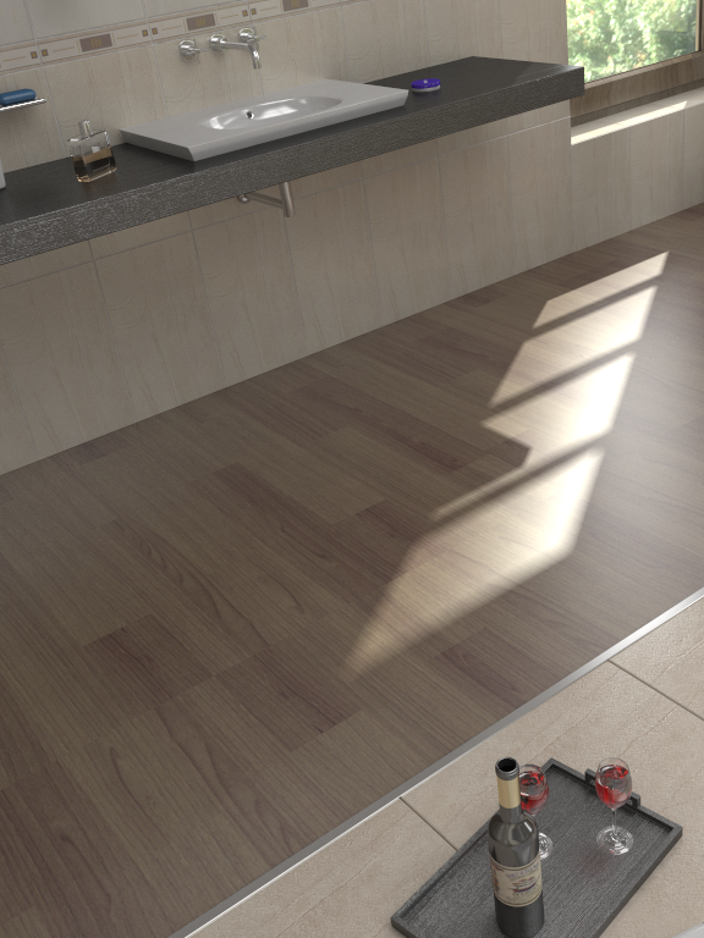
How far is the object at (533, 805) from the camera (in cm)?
165.0
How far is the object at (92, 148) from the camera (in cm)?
256.1
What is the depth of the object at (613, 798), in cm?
164.4
